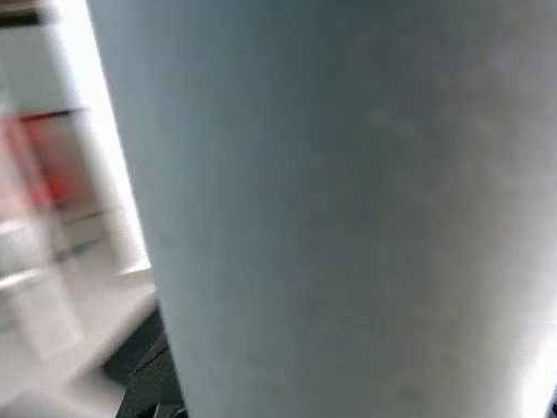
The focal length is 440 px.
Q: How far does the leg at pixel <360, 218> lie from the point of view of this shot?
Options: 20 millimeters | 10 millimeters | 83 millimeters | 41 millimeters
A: 41 millimeters
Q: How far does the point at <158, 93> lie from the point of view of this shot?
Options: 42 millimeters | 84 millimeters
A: 42 millimeters
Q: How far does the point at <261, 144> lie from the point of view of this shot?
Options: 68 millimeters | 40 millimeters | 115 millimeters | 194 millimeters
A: 40 millimeters
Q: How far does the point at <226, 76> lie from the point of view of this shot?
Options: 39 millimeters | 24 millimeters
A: 39 millimeters
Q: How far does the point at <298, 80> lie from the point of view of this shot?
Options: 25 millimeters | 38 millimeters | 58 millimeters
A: 38 millimeters
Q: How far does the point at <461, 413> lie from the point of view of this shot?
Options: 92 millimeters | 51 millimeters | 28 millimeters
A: 51 millimeters
